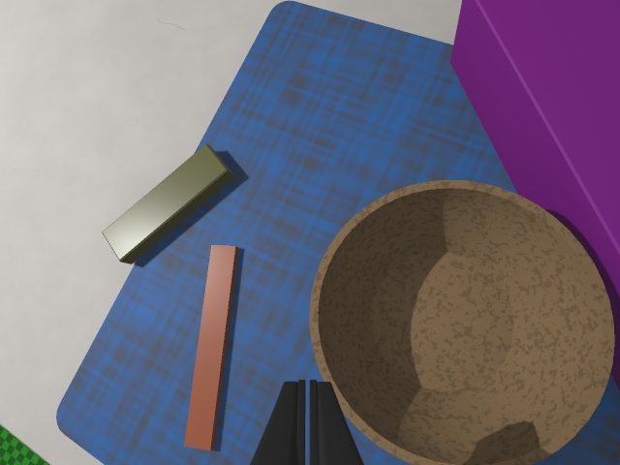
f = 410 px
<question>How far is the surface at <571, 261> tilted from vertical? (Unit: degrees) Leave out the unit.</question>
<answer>11</answer>
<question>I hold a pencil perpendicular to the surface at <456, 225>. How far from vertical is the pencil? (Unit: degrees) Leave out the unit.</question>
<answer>62</answer>
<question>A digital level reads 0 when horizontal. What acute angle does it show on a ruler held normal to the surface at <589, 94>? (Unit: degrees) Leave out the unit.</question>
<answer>90</answer>
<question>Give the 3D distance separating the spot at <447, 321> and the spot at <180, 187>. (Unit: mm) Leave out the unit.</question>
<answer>154</answer>
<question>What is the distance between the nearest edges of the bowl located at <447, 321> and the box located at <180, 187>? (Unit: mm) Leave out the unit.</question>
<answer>85</answer>
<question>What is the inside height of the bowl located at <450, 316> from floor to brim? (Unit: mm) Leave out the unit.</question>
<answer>40</answer>
